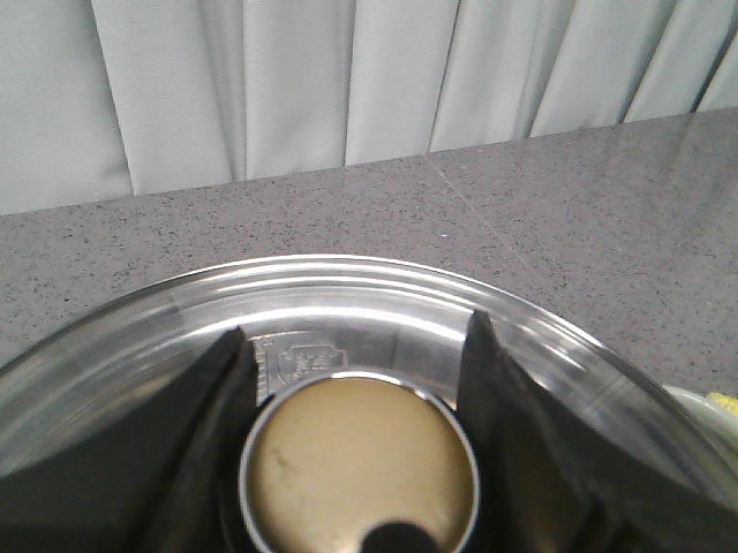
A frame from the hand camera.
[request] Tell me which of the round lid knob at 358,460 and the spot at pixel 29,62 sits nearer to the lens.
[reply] the round lid knob at 358,460
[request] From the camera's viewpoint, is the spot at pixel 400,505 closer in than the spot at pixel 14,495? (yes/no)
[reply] no
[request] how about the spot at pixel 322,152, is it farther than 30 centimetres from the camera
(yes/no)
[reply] yes
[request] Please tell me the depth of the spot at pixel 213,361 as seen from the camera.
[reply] 10.2 centimetres
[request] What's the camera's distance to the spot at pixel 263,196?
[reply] 49.0 centimetres
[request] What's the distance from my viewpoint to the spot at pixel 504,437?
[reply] 9.6 centimetres
